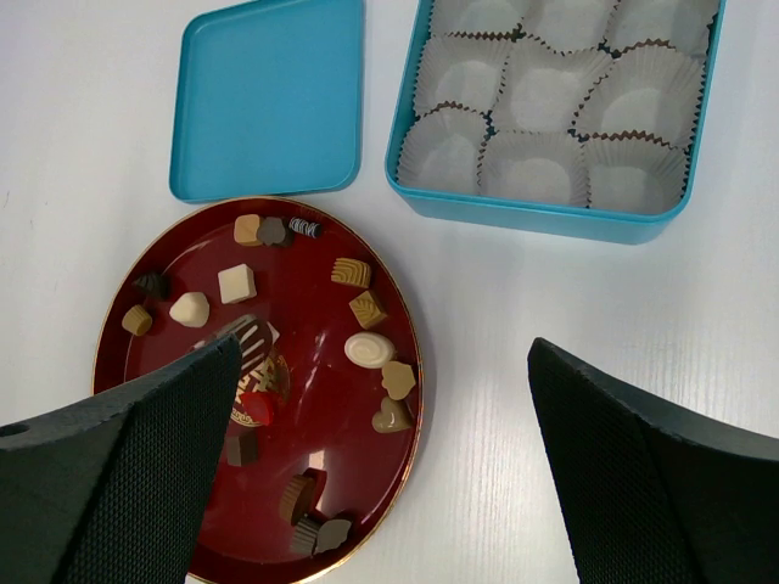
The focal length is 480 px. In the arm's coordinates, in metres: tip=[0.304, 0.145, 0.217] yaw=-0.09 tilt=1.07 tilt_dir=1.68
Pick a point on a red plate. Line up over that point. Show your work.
Red plate: at (329, 398)
Where the gripper would land: (483, 362)
Gap right in the picture ≈ -0.118 m
Gap up in the picture ≈ -0.028 m
Picture right, in the arm's axes = (cos(yaw), sin(yaw)) = (cos(-0.09), sin(-0.09)) = (0.996, -0.090)
Picture up, in the arm's axes = (-sin(yaw), cos(yaw)) = (0.090, 0.996)
Move = gap right · picture right + gap up · picture up = -0.118 · (0.996, -0.090) + (-0.028) · (0.090, 0.996) = (-0.120, -0.017) m
Target = tip + move = (0.304, 0.145) + (-0.120, -0.017) = (0.184, 0.128) m
Distance to move = √((-0.120)² + (-0.017)²) = 0.121 m
Lined up already (within 0.02 m)? 0.121 ≥ 0.02, so no
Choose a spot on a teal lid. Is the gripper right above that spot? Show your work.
Teal lid: at (269, 102)
Where the gripper would land: (483, 362)
Gap right in the picture ≈ -0.182 m
Gap up in the picture ≈ 0.230 m
Picture right, in the arm's axes = (cos(yaw), sin(yaw)) = (cos(-0.09), sin(-0.09)) = (0.996, -0.090)
Picture up, in the arm's axes = (-sin(yaw), cos(yaw)) = (0.090, 0.996)
Move = gap right · picture right + gap up · picture up = -0.182 · (0.996, -0.090) + 0.230 · (0.090, 0.996) = (-0.161, 0.245) m
Target = tip + move = (0.304, 0.145) + (-0.161, 0.245) = (0.143, 0.390) m
Distance to move = √((-0.161)² + 0.245²) = 0.293 m
Lined up (within 0.02 m)? 0.293 ≥ 0.02, so no
